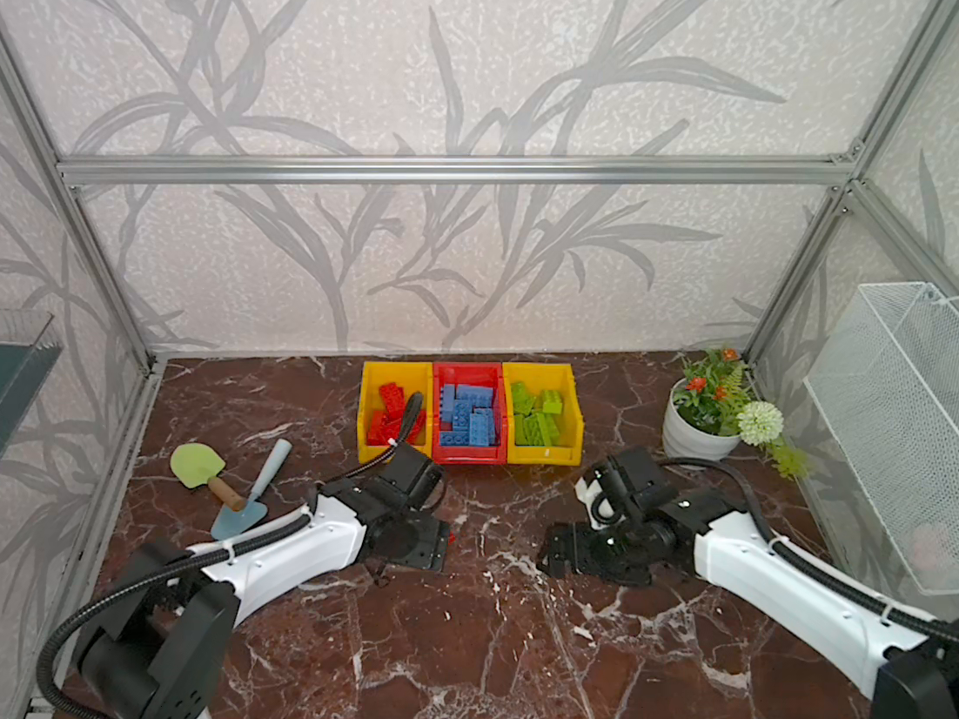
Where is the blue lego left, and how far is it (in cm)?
(468, 408), 111.2 cm
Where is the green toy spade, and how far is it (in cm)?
(194, 465), 107.4 cm
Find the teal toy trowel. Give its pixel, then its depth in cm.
(279, 451), 106.0 cm
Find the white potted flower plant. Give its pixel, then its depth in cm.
(713, 408), 96.3 cm
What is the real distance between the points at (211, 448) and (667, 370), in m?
0.84
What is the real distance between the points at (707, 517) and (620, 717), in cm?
36.8
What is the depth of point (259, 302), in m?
1.18
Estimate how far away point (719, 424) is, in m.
1.00
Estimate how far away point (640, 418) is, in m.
1.15
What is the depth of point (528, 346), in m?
1.27
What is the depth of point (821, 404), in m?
0.90
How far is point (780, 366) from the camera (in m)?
1.20
